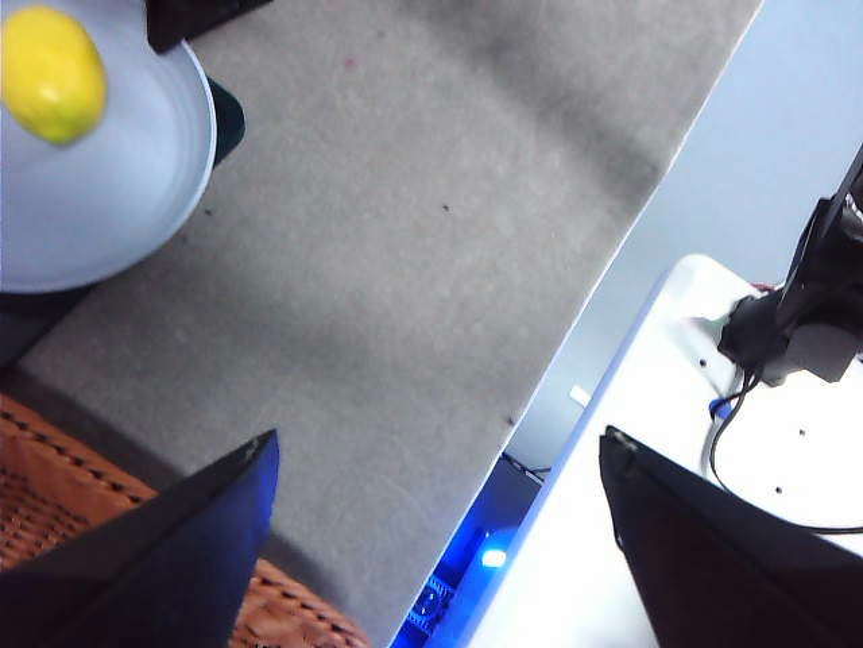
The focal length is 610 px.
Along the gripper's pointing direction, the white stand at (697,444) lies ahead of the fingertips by 27.7 cm.
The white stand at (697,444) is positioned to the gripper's right.
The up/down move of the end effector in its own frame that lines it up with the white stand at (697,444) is 16.8 cm down.
